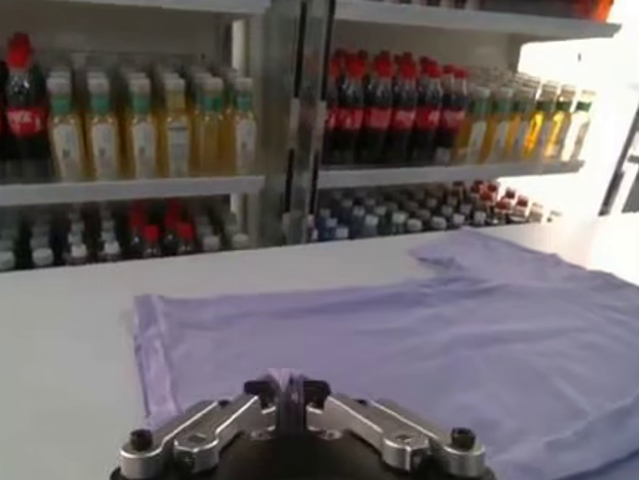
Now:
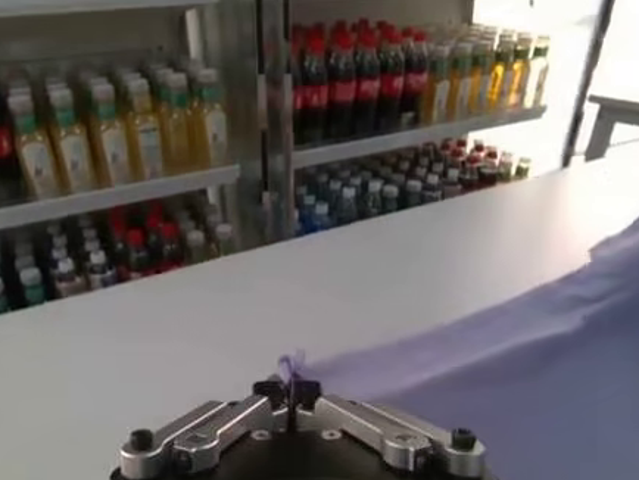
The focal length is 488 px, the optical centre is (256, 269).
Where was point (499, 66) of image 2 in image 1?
[539, 115]
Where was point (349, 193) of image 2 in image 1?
[372, 221]
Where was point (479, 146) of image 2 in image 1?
[510, 193]
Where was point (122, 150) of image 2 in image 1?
[151, 145]
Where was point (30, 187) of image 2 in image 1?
[56, 168]
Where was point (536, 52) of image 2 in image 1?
[579, 106]
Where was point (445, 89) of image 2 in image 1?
[481, 129]
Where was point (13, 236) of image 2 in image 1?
[34, 216]
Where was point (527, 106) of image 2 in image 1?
[564, 159]
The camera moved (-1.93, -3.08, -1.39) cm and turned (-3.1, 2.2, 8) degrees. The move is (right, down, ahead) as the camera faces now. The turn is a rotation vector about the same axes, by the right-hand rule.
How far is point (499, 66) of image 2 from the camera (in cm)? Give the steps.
In image 1: (539, 115)
Lens distortion: small
With the camera's turn undone = (539, 115) rotated by (3.1, -2.2, -8) degrees = (494, 52)
Parallax in y = 52 - 66 = -14 px
Pixels from centre = 52 - 269 = -217 px
Depth = (focal length · move down - pixels from centre · move ahead) / parallax = (488 · (-3.08) - (-217) · (-1.39)) / (-14) = (-1503.04 - 301.63) / (-14) = -1804.67 / (-14) = 128.9 cm
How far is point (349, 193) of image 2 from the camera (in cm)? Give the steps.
In image 1: (372, 221)
Lens distortion: small
With the camera's turn undone = (372, 221) rotated by (3.1, -2.2, -8) degrees = (344, 180)
Parallax in y = 180 - 193 = -13 px
Pixels from centre = 180 - 269 = -89 px
Depth = (focal length · move down - pixels from centre · move ahead) / parallax = (488 · (-3.08) - (-89) · (-1.39)) / (-13) = (-1503.04 - 123.71) / (-13) = -1626.75 / (-13) = 125.1 cm
